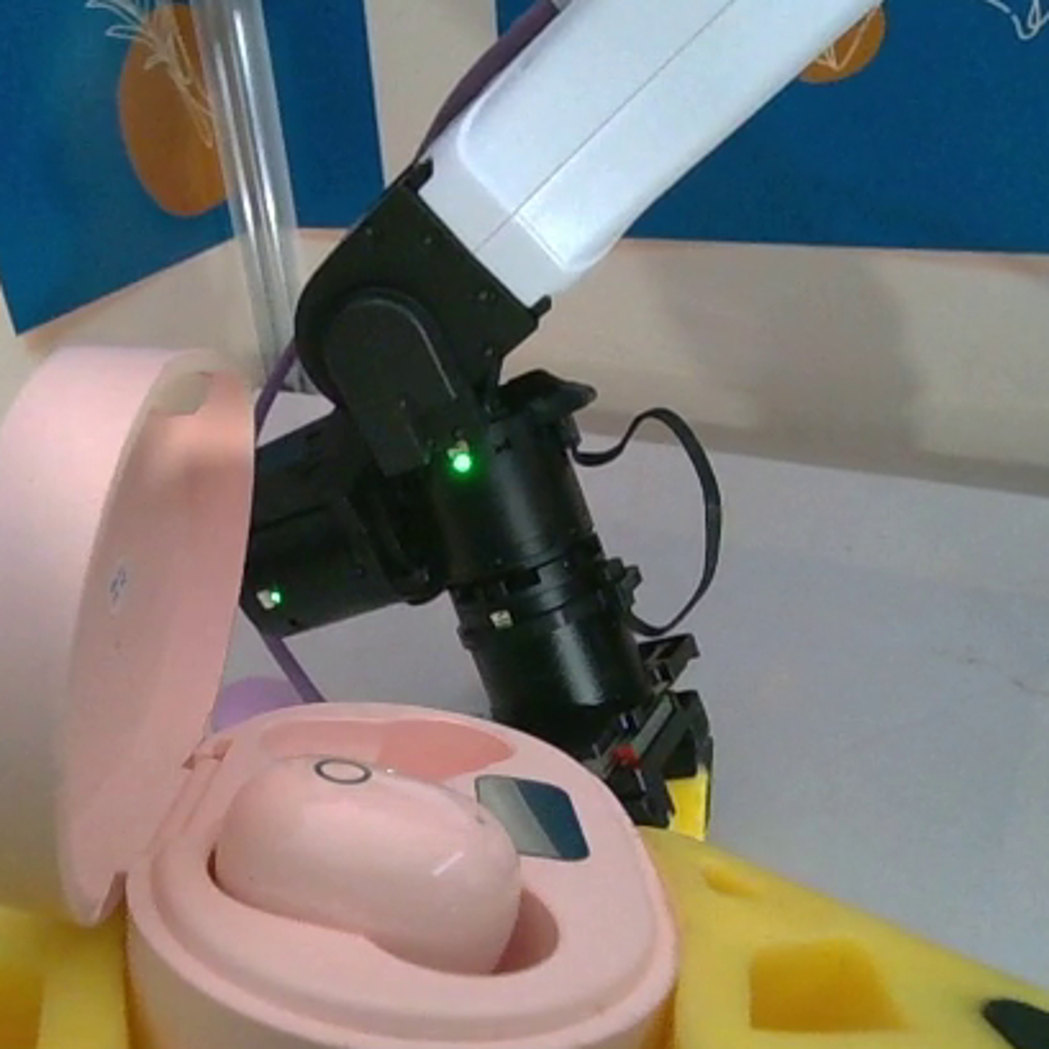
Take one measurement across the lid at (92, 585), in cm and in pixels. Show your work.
True size ≈ 3.4 cm
Edge pixels: (23, 906), (143, 352)
Apparent size = √((143 - 23)² + (906 - 352)²) = 567 px
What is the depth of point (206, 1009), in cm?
5.8
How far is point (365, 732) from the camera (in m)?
0.10
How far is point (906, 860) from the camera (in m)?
0.39
